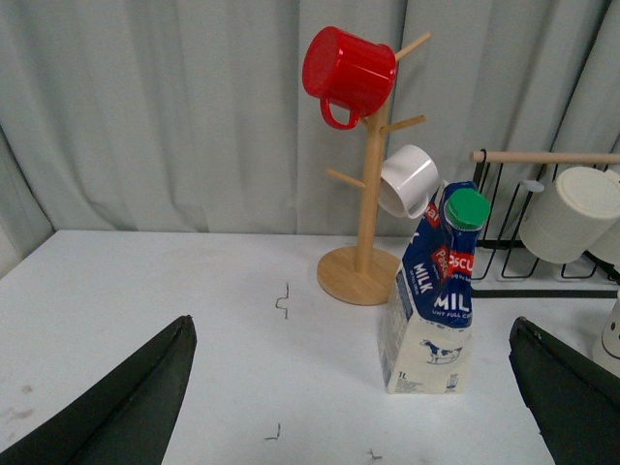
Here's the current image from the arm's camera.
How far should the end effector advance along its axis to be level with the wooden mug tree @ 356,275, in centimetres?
35.0 centimetres
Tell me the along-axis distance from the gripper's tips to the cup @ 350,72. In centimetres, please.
30.4 centimetres
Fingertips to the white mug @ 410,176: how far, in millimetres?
392 millimetres
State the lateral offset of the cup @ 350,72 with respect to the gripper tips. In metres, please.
0.028 metres to the right
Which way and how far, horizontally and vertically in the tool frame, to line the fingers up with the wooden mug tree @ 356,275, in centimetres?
5.4 centimetres to the right, 23.6 centimetres down
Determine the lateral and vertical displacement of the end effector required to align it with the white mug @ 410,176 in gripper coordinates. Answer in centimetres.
11.2 centimetres to the right, 9.9 centimetres down
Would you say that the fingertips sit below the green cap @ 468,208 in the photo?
Yes
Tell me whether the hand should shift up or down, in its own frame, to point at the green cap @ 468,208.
Down
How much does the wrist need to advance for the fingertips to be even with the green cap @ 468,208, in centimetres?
18.1 centimetres
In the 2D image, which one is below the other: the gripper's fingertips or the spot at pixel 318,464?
The spot at pixel 318,464
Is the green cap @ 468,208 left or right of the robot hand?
Right
